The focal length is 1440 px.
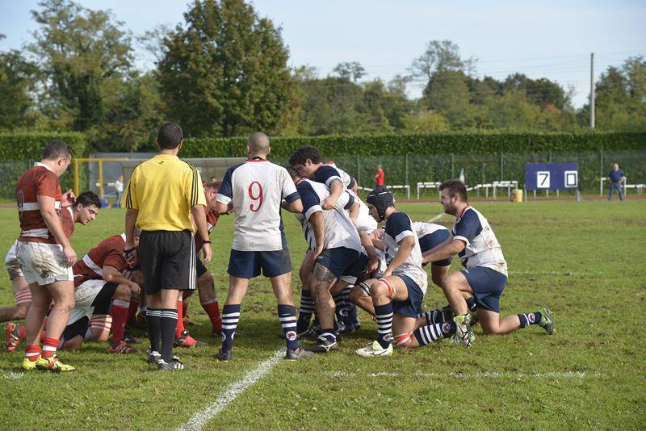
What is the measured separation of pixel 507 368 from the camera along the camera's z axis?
12469mm

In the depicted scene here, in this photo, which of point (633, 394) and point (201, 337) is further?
point (201, 337)

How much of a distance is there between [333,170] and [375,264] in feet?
3.72

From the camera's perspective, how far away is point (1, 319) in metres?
15.0

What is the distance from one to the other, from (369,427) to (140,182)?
3972 millimetres

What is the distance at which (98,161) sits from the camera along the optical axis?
78812 millimetres

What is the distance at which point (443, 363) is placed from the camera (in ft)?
42.4

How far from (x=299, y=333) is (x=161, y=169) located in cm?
383

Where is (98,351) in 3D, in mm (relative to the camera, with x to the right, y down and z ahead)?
(-2175, 1321, 13977)

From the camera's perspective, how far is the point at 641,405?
1033 centimetres

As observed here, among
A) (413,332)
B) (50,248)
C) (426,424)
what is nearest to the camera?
(426,424)

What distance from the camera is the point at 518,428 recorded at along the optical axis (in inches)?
373

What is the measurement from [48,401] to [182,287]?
2.23m

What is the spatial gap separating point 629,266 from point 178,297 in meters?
12.8

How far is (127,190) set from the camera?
41.6ft

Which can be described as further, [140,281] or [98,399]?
[140,281]

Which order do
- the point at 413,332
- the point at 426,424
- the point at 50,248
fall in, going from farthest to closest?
the point at 413,332 → the point at 50,248 → the point at 426,424

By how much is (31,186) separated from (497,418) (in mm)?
4568

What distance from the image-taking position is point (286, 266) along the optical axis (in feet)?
44.7

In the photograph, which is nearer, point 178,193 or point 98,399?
point 98,399

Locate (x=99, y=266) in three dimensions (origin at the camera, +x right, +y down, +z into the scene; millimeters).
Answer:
(-2318, 532, 14945)

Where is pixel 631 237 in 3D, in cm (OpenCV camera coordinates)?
(744, 53, 3469)

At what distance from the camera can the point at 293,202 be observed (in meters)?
13.4
